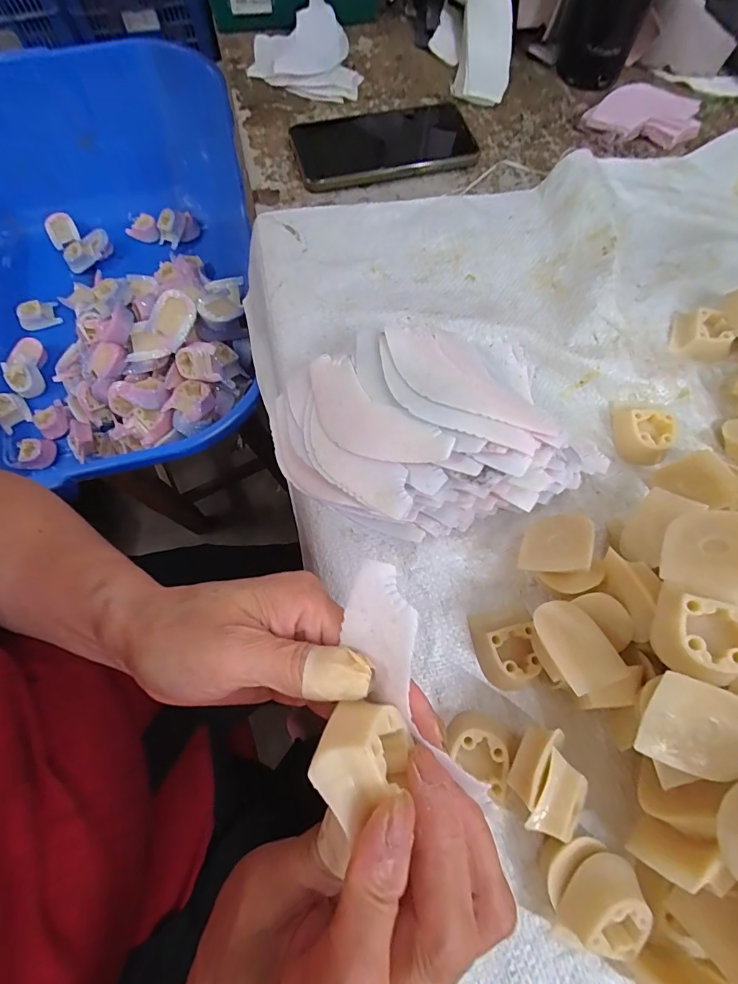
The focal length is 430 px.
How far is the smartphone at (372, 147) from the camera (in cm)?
38.7
